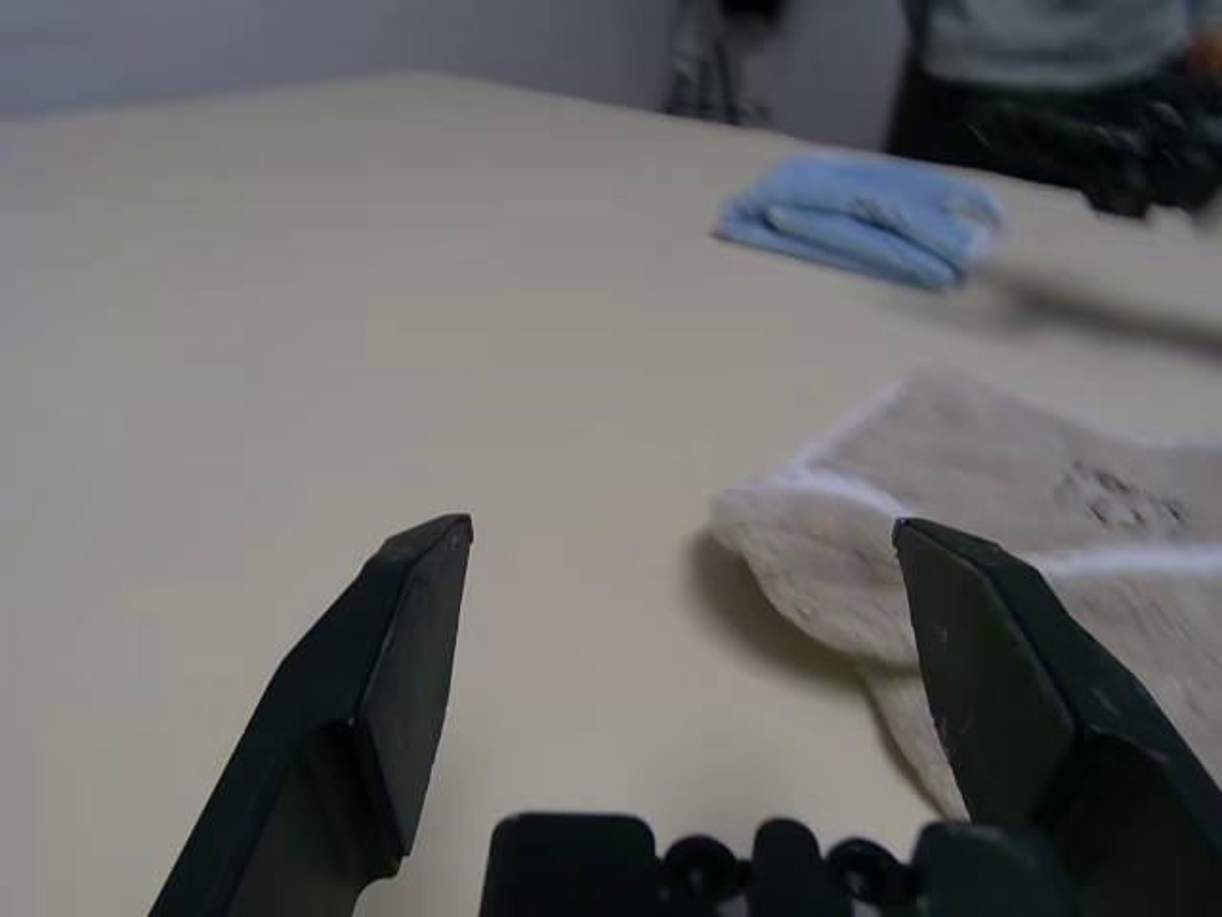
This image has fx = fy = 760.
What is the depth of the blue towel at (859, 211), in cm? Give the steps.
Actual span ≈ 16.1 cm
Opposite edges: (756, 186), (989, 244)
Span in pixels = √((989 - 756)² + (244 - 186)²) = 240 px
Depth = focal length × actual span / span in pixels = 760 × 16.1 / 240 = 51.0 cm
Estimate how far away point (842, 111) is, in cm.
173.7
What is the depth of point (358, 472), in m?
0.301
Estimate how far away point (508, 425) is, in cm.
33.0
